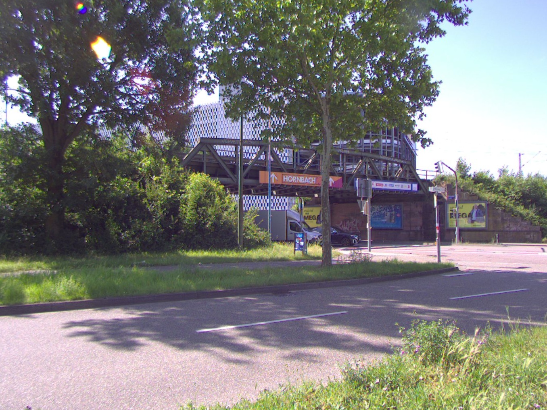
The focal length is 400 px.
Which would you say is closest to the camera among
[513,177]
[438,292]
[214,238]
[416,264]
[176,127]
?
[438,292]

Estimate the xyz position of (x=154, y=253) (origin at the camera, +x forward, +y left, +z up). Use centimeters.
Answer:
(1839, 559, -219)

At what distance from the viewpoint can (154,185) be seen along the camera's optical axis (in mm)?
23657

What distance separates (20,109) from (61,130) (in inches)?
77.6

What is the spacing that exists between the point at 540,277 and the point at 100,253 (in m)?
17.1

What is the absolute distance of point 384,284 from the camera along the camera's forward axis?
10.8 metres

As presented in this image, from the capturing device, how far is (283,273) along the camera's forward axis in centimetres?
1126

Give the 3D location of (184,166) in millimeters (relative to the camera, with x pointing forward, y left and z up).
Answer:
(32236, 7288, 3040)

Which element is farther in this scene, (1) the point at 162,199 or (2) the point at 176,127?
(1) the point at 162,199

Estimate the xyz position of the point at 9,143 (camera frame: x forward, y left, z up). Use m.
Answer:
(16.93, 11.51, 2.57)

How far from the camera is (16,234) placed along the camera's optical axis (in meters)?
17.6

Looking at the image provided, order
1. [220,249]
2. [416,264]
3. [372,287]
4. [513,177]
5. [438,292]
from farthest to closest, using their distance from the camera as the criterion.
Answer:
1. [513,177]
2. [220,249]
3. [416,264]
4. [372,287]
5. [438,292]

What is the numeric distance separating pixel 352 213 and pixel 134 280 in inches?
1580

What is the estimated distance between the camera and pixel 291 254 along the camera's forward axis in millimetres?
18838

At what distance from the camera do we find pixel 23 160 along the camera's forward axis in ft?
51.4

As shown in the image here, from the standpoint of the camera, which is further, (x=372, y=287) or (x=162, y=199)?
(x=162, y=199)

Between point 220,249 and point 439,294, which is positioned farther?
point 220,249

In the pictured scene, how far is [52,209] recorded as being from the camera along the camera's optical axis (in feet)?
61.0

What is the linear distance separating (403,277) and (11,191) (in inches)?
624

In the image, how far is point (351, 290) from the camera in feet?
32.5

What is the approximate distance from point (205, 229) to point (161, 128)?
6334 millimetres

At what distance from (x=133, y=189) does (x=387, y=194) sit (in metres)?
32.6

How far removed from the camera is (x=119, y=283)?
28.7 ft
